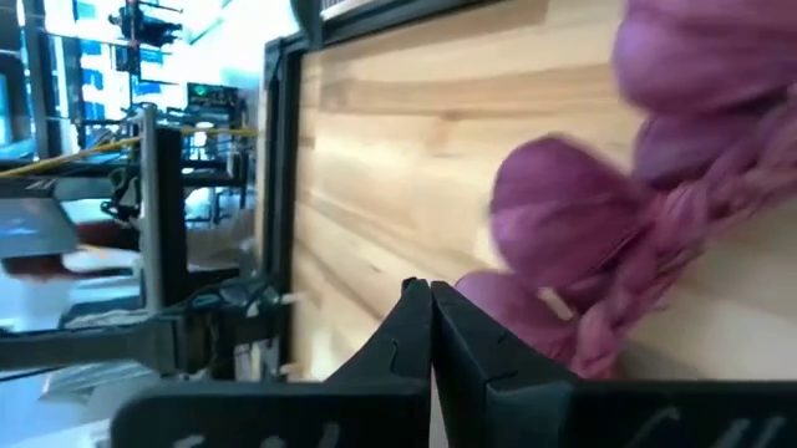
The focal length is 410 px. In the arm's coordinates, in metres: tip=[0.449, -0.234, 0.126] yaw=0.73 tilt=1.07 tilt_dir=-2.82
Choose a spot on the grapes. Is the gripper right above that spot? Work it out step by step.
Grapes: at (562, 213)
Going straight down, the gripper lands at: (562, 283)
Error right in the picture: about 0.004 m
Error up in the picture: about 0.024 m
Picture right, in the arm's axes = (cos(yaw), sin(yaw)) = (cos(0.73), sin(0.73)) = (0.745, 0.667)
Picture up, in the arm's axes = (-sin(yaw), cos(yaw)) = (-0.667, 0.745)
Move = error right * picture right + error up * picture up = 0.004 * (0.745, 0.667) + 0.024 * (-0.667, 0.745) = (-0.013, 0.021) m
Target = tip + move = (0.449, -0.234) + (-0.013, 0.021) = (0.436, -0.213) m
Length of the move = sqrt((-0.013)^2 + 0.021^2) = 0.025 m
Lined up (within 0.02 m)? 0.025 >= 0.02, so no
